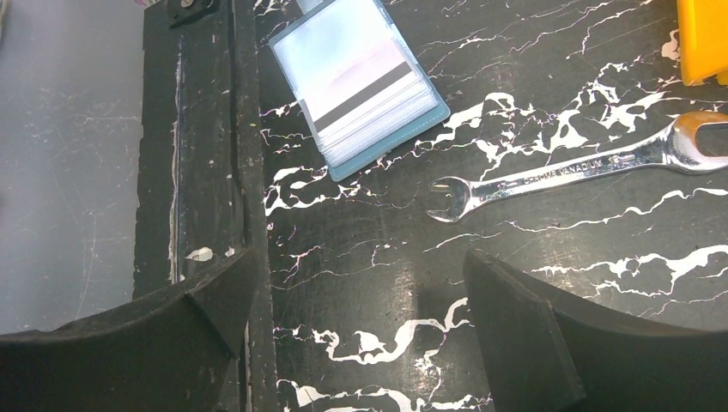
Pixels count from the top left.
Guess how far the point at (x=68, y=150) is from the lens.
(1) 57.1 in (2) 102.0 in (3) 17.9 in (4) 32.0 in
(3) 17.9 in
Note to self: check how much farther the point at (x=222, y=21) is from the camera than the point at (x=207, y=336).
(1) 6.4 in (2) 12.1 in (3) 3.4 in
(2) 12.1 in
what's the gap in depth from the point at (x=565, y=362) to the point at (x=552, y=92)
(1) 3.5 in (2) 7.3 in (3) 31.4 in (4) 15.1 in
(2) 7.3 in
